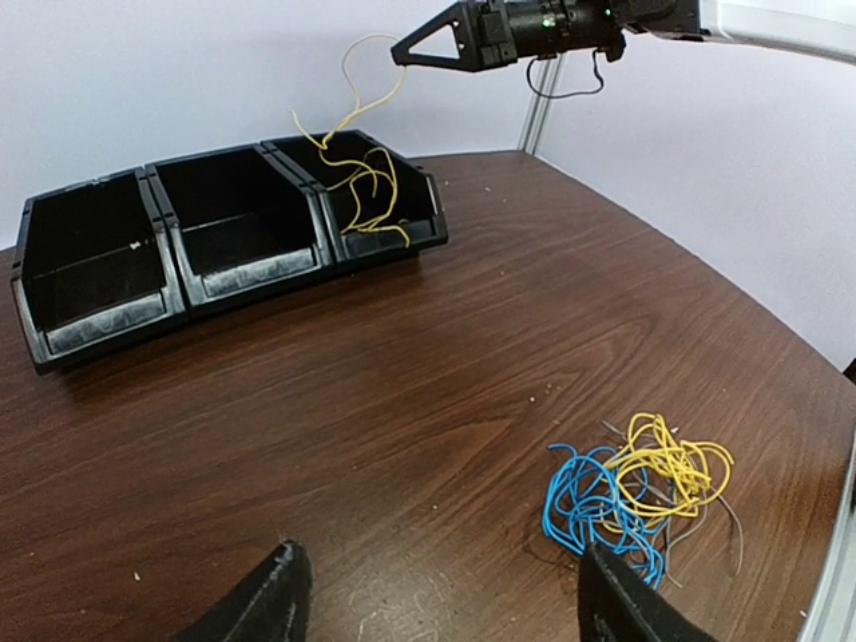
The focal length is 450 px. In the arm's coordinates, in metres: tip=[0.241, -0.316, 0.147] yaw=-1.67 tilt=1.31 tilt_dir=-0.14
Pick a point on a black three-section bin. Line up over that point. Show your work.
Black three-section bin: pixel (131, 253)
Going straight down, the gripper lands: below the picture
Error right in the picture ≈ -0.284 m
Error up in the picture ≈ 0.285 m
Picture right, in the arm's axes = (cos(yaw), sin(yaw)) = (cos(-1.67), sin(-1.67)) = (-0.099, -0.995)
Picture up, in the arm's axes = (-sin(yaw), cos(yaw)) = (0.995, -0.099)
Move = error right * picture right + error up * picture up = -0.284 * (-0.099, -0.995) + 0.285 * (0.995, -0.099) = (0.312, 0.254) m
Goal = tip + move = (0.241, -0.316) + (0.312, 0.254) = (0.553, -0.062) m
Length of the move = sqrt(0.312^2 + 0.254^2) = 0.402 m
Lined up already (within 0.02 m)? 0.402 >= 0.02, so no
